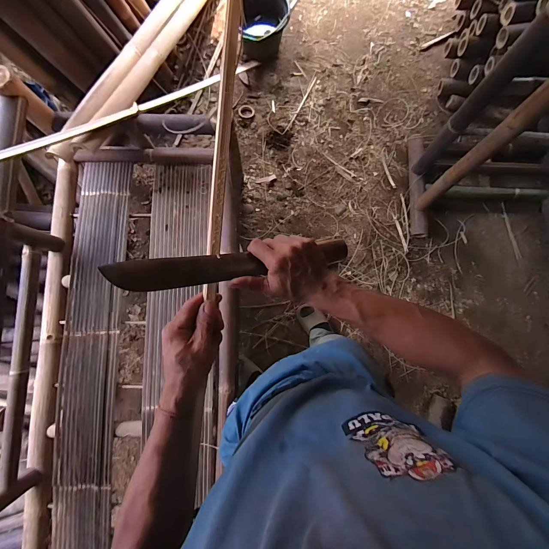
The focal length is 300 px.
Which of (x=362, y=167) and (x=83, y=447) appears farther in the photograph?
(x=362, y=167)

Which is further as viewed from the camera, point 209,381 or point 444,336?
point 209,381

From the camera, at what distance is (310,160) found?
4.942 feet

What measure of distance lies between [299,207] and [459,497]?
135.3cm

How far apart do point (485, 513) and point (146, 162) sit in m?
1.281

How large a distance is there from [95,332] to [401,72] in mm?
1838

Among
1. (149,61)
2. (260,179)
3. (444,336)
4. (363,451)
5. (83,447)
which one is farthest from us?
(260,179)

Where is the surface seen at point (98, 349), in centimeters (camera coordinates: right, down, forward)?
(-62.0, 26.5, 106.1)

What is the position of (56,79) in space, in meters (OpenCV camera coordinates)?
(-0.833, -0.744, 1.152)

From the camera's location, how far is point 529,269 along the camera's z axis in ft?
4.604

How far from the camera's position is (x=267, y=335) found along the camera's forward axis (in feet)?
4.596

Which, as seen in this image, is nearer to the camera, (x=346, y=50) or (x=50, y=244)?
(x=50, y=244)

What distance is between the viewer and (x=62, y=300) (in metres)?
1.077

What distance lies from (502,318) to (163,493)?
1554 millimetres

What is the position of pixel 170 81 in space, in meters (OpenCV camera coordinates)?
(-0.515, -0.955, 1.492)

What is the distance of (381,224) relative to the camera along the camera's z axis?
1.467 meters

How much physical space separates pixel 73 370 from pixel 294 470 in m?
1.044

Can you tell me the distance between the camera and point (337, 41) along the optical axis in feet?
5.105

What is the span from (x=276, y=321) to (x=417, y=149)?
1051 mm

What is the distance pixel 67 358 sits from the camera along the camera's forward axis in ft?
3.452

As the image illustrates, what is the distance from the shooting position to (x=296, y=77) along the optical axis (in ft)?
5.058

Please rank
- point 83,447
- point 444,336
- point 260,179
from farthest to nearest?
point 260,179
point 83,447
point 444,336

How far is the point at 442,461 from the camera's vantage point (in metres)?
0.249
